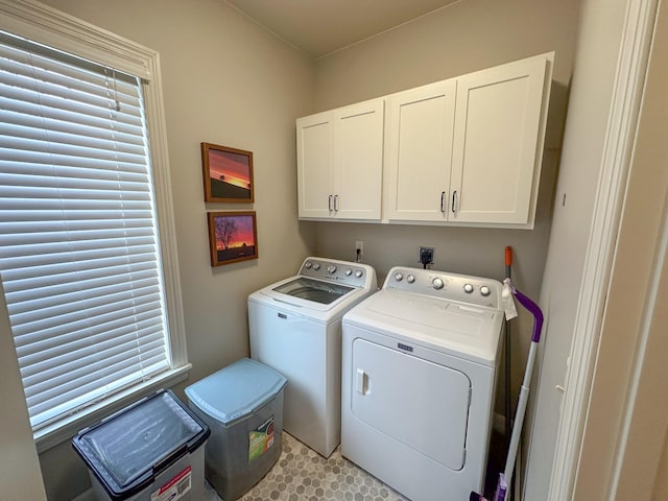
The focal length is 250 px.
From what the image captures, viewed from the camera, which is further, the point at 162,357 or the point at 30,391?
the point at 162,357

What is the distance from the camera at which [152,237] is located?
143cm

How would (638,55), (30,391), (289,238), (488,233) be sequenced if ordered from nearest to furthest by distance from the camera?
1. (638,55)
2. (30,391)
3. (488,233)
4. (289,238)

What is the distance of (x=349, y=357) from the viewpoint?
4.76 feet

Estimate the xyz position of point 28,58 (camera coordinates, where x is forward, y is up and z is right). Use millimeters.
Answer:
(1011, 763, -1216)

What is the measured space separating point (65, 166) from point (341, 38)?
1987mm

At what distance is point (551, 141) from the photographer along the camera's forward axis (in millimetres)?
1463

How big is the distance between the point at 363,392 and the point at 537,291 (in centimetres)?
125

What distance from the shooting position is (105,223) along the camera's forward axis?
125 centimetres

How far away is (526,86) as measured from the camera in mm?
1240

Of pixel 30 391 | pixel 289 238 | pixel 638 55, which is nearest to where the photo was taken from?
pixel 638 55

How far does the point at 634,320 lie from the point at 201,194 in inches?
72.6

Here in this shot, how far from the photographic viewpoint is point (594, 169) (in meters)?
0.56

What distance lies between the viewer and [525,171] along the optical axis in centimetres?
129

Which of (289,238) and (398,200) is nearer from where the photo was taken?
(398,200)

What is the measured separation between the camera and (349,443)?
1564 mm

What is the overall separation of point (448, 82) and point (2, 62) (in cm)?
197

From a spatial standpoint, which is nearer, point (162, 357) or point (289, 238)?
point (162, 357)

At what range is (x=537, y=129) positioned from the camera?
1.24m

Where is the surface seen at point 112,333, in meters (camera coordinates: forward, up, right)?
(1.32, -0.43, -1.16)

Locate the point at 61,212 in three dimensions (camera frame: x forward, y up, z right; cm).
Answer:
(112, 17, -121)

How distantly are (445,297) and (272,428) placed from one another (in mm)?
1335

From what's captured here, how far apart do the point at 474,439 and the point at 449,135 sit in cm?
155
